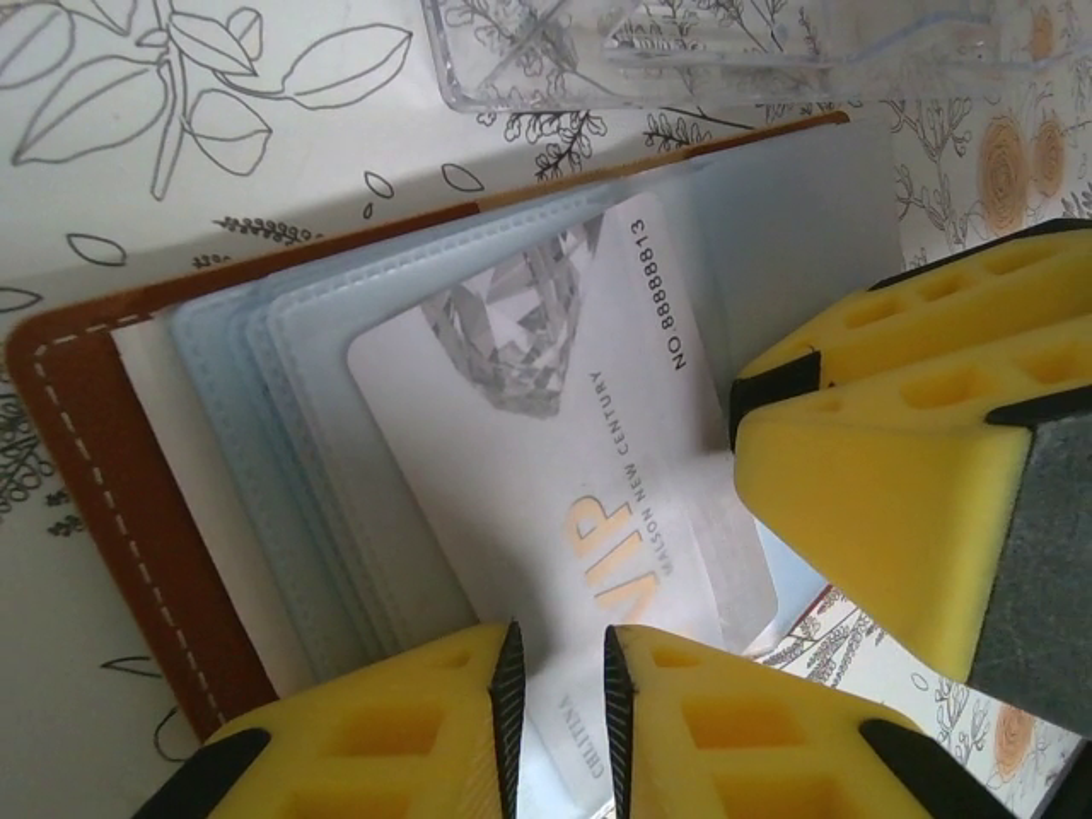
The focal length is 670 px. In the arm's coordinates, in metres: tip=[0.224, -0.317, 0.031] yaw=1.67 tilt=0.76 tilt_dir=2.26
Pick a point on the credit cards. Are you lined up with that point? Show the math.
Credit cards: pixel (563, 444)
Going straight down, the gripper lands at: (546, 644)
Offset right in the image ≈ 0.003 m
Offset up in the image ≈ 0.029 m
Image right, in the arm's axes = (cos(yaw), sin(yaw)) = (cos(1.67), sin(1.67)) = (-0.099, 0.995)
Image up, in the arm's axes = (-sin(yaw), cos(yaw)) = (-0.995, -0.099)
Move = offset right * image right + offset up * image up = 0.003 * (-0.099, 0.995) + 0.029 * (-0.995, -0.099) = (-0.029, 0.000) m
Goal = tip + move = (0.224, -0.317) + (-0.029, 0.000) = (0.195, -0.317) m
Length of the move = sqrt((-0.029)^2 + 0.000^2) = 0.029 m
Lined up (within 0.02 m)? 0.029 >= 0.02, so no
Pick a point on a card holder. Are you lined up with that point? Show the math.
Card holder: pixel (106, 461)
Going straight down, the gripper lands at: (546, 644)
Offset right in the image ≈ -0.051 m
Offset up in the image ≈ 0.031 m
Image right, in the arm's axes = (cos(yaw), sin(yaw)) = (cos(1.67), sin(1.67)) = (-0.099, 0.995)
Image up, in the arm's axes = (-sin(yaw), cos(yaw)) = (-0.995, -0.099)
Move = offset right * image right + offset up * image up = -0.051 * (-0.099, 0.995) + 0.031 * (-0.995, -0.099) = (-0.026, -0.054) m
Goal = tip + move = (0.224, -0.317) + (-0.026, -0.054) = (0.198, -0.371) m
Length of the move = sqrt((-0.026)^2 + (-0.054)^2) = 0.060 m
Lined up (within 0.02 m)? 0.060 >= 0.02, so no
